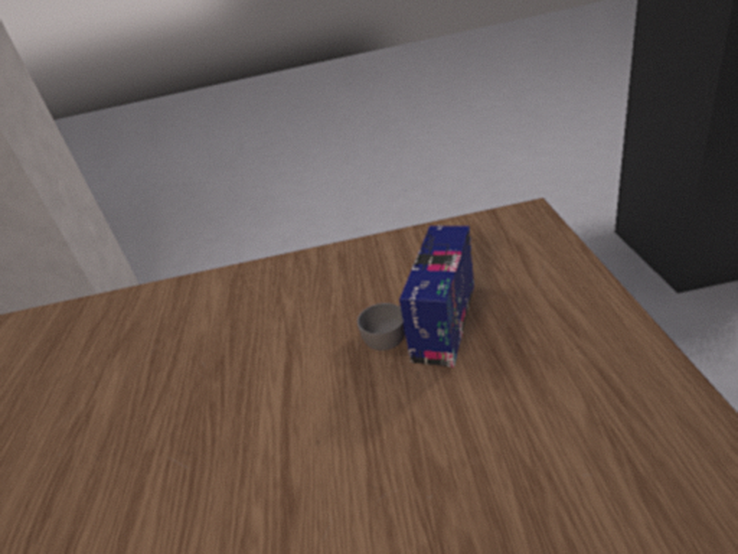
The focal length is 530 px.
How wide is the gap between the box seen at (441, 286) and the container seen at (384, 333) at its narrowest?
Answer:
1 cm
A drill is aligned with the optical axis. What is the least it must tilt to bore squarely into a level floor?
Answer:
56°
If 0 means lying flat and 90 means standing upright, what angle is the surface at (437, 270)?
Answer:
0°
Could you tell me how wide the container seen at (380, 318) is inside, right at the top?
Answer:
4 cm
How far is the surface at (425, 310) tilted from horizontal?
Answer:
90°
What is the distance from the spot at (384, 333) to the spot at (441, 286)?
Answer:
7 cm
